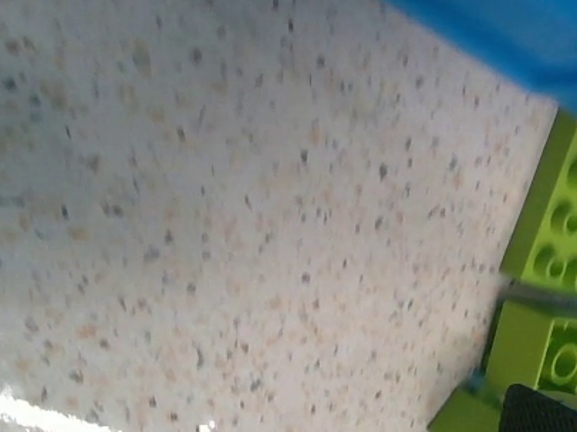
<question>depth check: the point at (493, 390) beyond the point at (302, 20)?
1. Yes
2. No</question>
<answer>1. Yes</answer>
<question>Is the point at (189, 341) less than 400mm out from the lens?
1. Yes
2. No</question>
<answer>1. Yes</answer>
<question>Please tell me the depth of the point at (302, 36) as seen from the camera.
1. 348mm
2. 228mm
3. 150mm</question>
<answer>3. 150mm</answer>
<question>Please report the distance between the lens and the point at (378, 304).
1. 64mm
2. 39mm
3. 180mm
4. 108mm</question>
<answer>3. 180mm</answer>
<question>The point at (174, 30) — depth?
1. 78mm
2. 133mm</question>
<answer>2. 133mm</answer>
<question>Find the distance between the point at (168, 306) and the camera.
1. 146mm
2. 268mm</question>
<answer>1. 146mm</answer>
